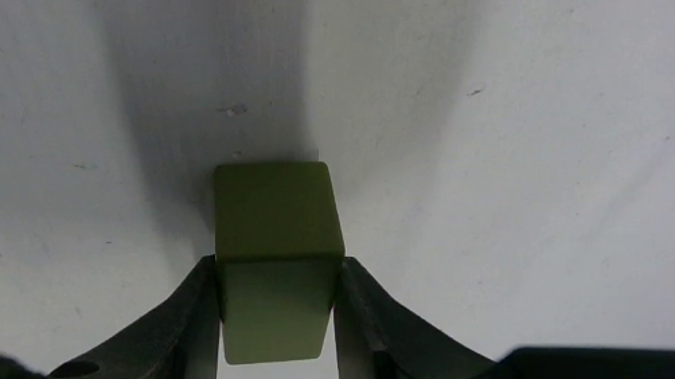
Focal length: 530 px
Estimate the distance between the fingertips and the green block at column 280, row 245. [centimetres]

2.9 centimetres.

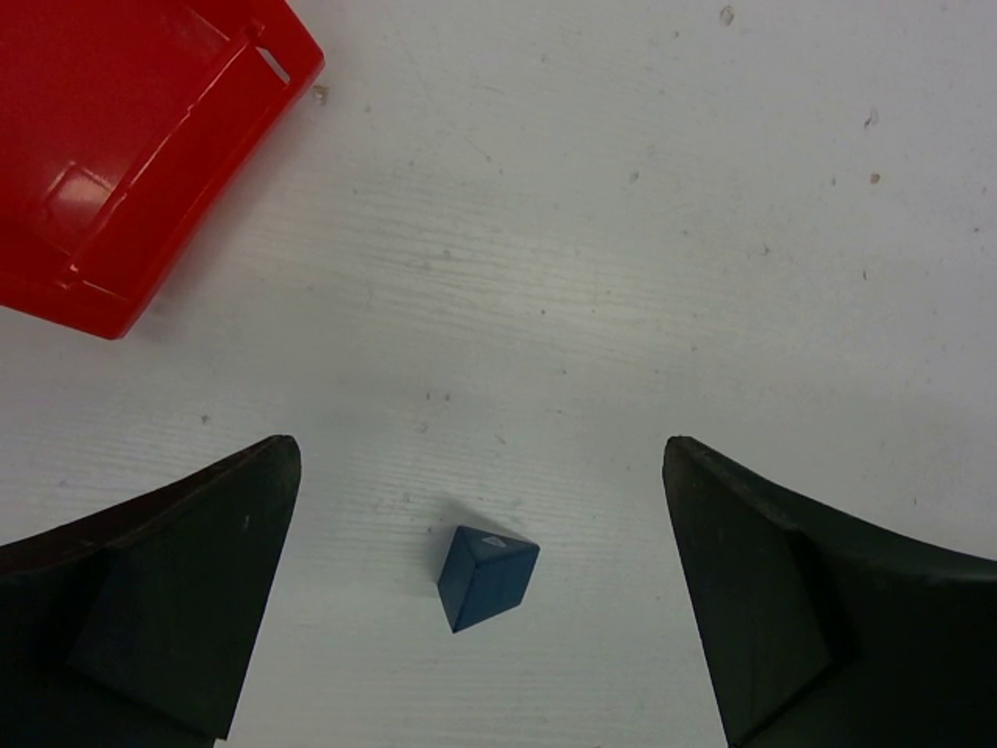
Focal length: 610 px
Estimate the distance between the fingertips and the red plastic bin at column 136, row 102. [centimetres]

18.4 centimetres.

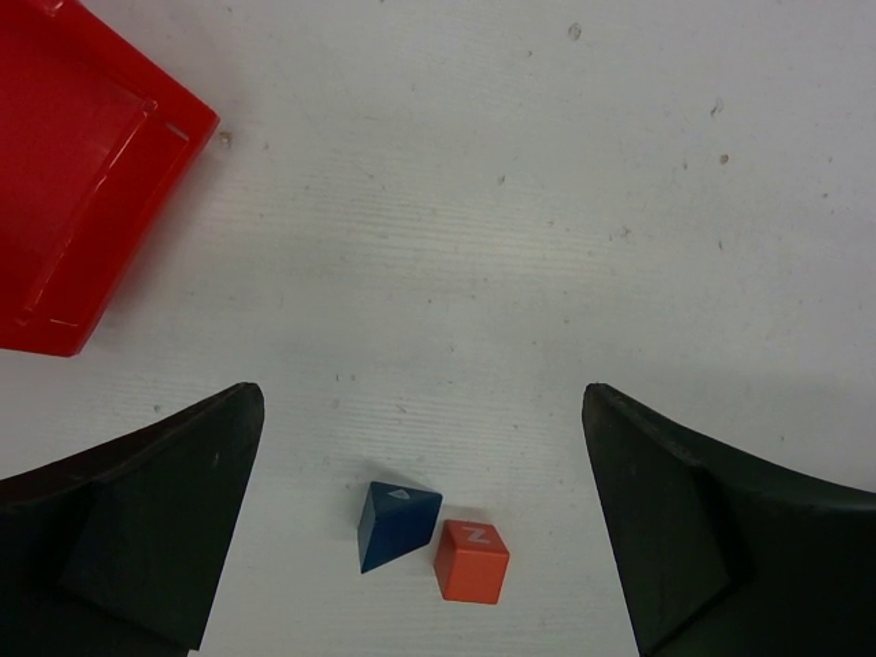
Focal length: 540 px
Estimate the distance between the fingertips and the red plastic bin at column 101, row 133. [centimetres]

19.9 centimetres.

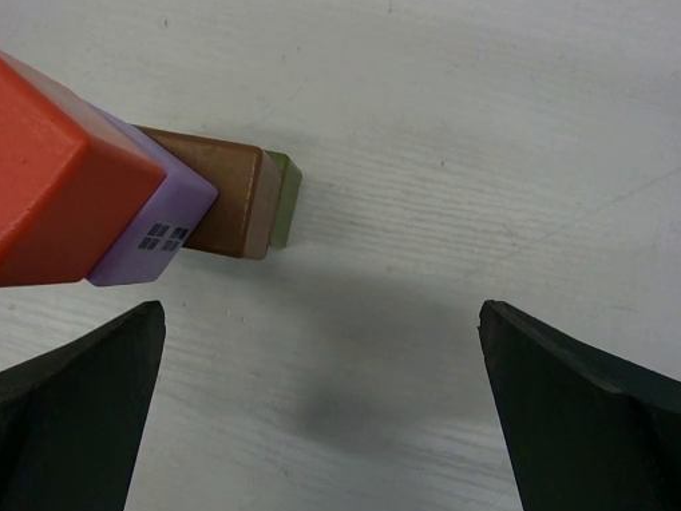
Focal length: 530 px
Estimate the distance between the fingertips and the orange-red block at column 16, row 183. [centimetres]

8.9 centimetres.

